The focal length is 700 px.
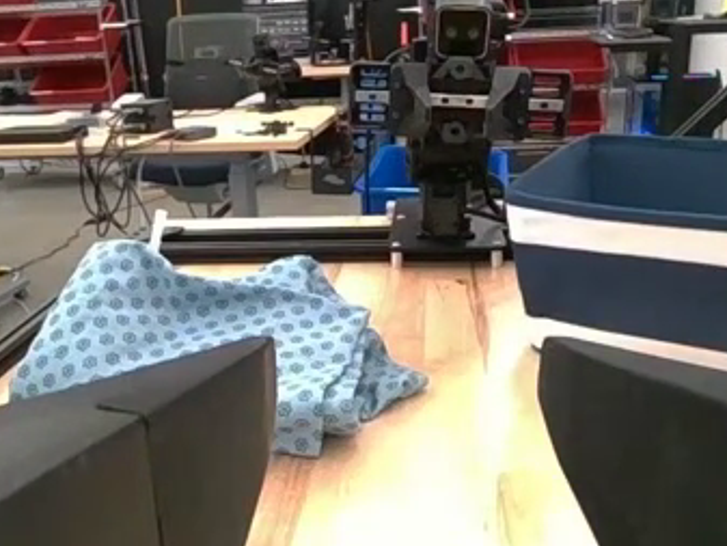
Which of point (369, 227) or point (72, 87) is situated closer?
point (369, 227)

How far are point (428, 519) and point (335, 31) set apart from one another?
4.383m

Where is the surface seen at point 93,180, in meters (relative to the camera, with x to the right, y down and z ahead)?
(-0.846, -0.292, 2.159)

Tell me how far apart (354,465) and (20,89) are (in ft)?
14.084

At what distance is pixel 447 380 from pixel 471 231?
292 mm

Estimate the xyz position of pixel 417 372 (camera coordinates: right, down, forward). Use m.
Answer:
(0.039, 0.071, 0.510)

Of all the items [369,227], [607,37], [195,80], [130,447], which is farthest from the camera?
[607,37]

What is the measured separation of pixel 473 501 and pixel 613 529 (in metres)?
0.322

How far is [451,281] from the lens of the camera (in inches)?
27.85

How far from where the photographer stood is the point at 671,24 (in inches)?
136.37

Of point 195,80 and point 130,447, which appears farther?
point 195,80

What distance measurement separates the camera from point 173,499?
0.231 feet

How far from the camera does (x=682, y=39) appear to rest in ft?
11.431

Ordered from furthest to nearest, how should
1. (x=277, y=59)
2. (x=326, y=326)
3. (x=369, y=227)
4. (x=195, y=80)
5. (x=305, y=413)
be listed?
(x=195, y=80) > (x=277, y=59) > (x=369, y=227) > (x=326, y=326) > (x=305, y=413)

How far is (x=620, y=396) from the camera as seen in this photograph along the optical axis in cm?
8.6

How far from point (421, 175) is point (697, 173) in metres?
0.270

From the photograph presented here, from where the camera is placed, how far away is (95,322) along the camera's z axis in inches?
18.81

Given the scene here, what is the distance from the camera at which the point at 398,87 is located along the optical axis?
0.566m

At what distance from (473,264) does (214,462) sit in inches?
26.98

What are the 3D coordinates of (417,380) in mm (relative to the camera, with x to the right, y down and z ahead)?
(38, 77, 502)

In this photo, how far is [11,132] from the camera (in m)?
2.161

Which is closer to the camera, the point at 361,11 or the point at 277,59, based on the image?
the point at 277,59

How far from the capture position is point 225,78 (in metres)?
2.719
